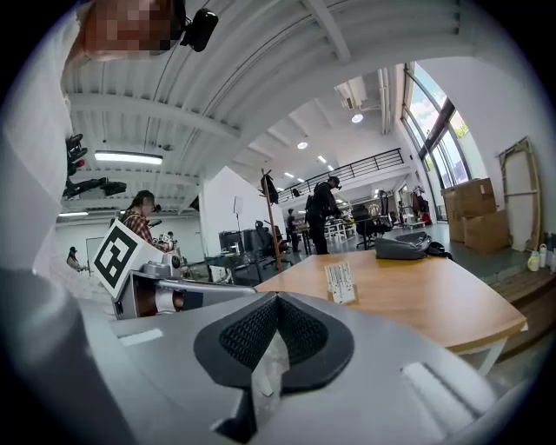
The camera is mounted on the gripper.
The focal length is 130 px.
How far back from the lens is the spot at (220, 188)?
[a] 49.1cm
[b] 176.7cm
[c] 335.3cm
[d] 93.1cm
[c]

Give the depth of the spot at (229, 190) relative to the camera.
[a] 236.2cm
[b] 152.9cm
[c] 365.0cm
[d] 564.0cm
[c]

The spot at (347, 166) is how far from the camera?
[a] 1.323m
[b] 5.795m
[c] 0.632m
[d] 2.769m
[b]

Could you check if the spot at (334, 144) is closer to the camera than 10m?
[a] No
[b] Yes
[b]

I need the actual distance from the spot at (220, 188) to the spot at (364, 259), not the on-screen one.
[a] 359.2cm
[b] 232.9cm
[a]

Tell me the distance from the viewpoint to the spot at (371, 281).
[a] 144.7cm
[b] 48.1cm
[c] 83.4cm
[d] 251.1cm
[b]

